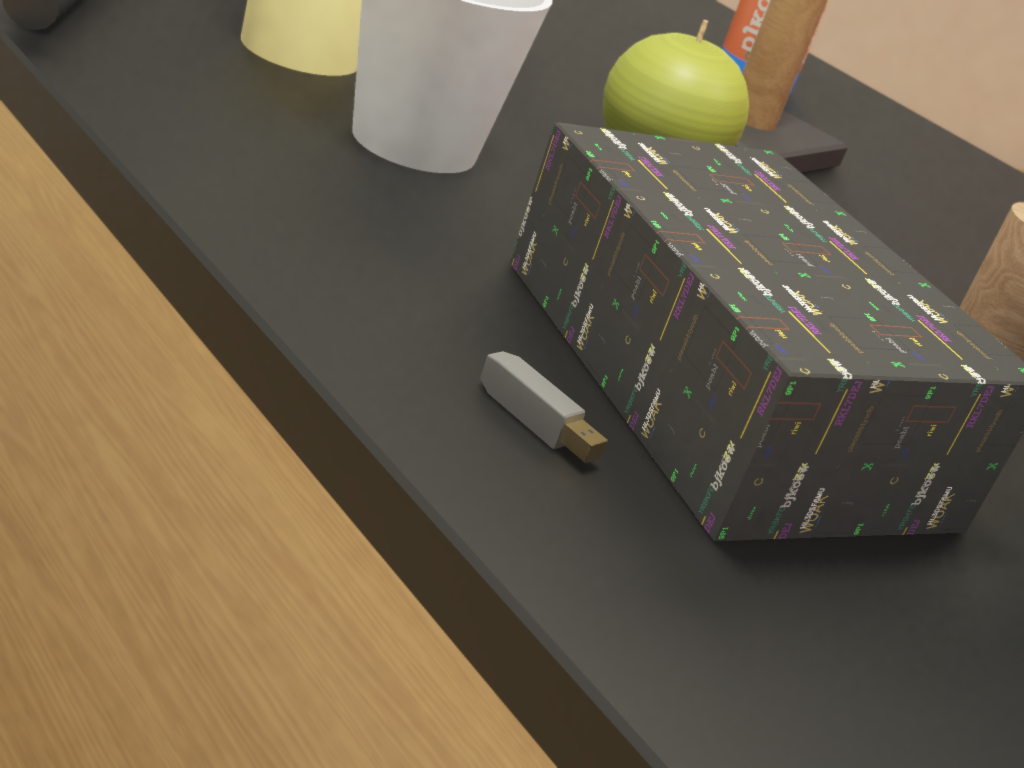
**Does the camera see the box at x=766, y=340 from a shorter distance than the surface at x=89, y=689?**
yep

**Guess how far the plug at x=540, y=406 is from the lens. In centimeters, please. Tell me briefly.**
Roughly 41.6cm.

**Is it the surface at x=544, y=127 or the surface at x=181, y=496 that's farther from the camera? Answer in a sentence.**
The farther one is the surface at x=181, y=496.

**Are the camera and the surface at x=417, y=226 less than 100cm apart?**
yep

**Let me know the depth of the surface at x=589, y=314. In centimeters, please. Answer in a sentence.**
The depth is 46.6cm.

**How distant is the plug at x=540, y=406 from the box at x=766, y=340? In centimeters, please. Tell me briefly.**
~7.6cm

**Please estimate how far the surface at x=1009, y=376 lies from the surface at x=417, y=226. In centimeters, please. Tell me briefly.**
Around 23.2cm, point to point.

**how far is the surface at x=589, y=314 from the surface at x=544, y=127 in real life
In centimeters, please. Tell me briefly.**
About 23.1cm, straight-line.

